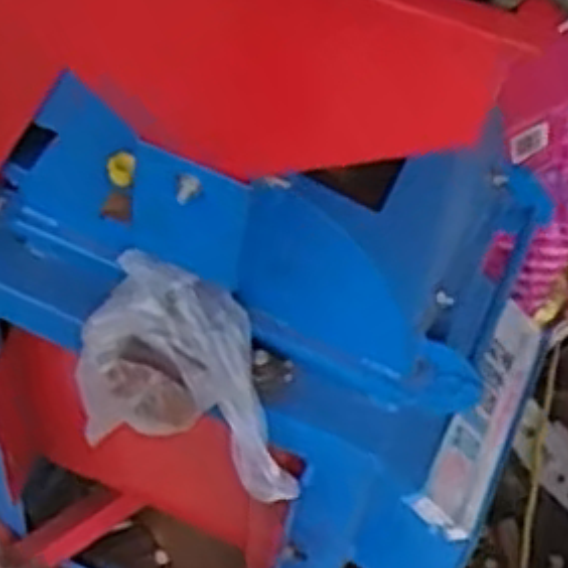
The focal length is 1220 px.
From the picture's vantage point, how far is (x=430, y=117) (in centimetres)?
64.5

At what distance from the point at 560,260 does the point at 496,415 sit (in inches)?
13.18

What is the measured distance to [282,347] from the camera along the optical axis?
97.0 centimetres

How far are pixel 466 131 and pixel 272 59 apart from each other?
0.112 meters

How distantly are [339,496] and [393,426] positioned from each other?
0.338 feet

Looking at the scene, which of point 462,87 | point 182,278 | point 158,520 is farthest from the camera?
point 158,520

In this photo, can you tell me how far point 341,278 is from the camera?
3.137 ft

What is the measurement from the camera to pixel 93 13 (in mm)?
699

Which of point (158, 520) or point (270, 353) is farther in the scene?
point (158, 520)

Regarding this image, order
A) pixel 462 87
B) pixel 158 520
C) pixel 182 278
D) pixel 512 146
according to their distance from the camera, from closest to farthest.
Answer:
pixel 462 87, pixel 182 278, pixel 512 146, pixel 158 520

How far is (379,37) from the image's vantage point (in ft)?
1.961

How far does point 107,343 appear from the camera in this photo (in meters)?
0.932

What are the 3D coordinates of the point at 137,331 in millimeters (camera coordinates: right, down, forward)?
(-111, 35, 924)

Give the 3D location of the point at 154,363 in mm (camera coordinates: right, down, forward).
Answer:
(-95, 58, 899)

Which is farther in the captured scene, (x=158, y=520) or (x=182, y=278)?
(x=158, y=520)

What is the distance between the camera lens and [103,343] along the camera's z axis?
0.933 m

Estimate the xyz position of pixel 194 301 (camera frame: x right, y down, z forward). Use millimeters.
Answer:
(-68, 13, 918)

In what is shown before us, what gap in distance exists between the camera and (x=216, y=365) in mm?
914

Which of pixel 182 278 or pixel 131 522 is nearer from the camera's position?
pixel 182 278

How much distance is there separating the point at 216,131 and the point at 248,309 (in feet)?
0.737

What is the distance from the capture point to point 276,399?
3.184ft

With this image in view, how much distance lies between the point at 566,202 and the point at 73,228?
622mm

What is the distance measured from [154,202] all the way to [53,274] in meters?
0.252
